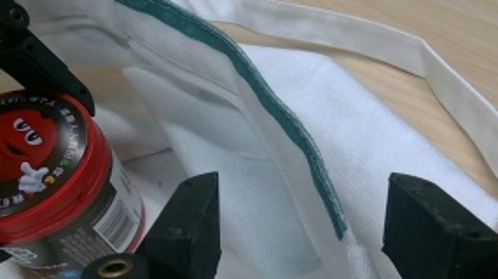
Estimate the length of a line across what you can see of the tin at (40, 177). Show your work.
Real span ≈ 6.2 cm
Opposite edges: (5, 247), (79, 103)
Span in pixels = √((79 − 5)² + (247 − 103)²) = 162 px
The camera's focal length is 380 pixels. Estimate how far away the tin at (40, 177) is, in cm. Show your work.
Distance from the camera = focal length × real span ÷ span in pixels = 380 × 6.2 ÷ 162 = 14.5 cm
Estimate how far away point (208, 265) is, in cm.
8.4
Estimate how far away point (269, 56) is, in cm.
20.7
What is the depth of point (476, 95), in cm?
24.7
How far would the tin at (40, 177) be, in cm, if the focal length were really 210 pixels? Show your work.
Distance from the camera = focal length × real span ÷ span in pixels = 210 × 6.2 ÷ 162 = 8.0 cm
